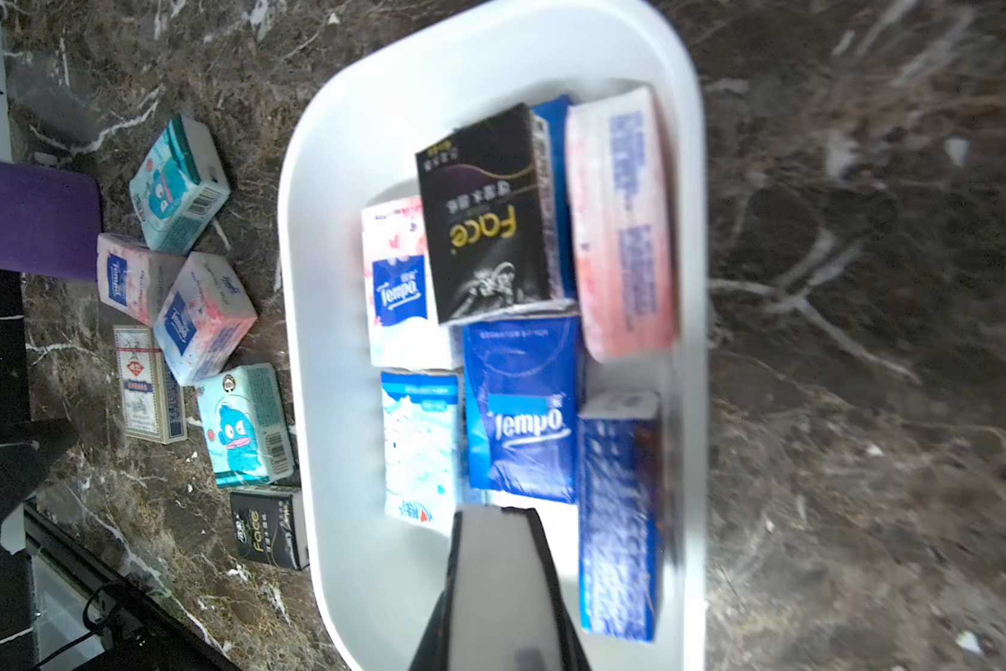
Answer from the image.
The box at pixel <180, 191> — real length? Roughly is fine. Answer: Approx. 80 mm.
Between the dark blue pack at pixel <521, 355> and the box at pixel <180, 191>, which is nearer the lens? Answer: The dark blue pack.
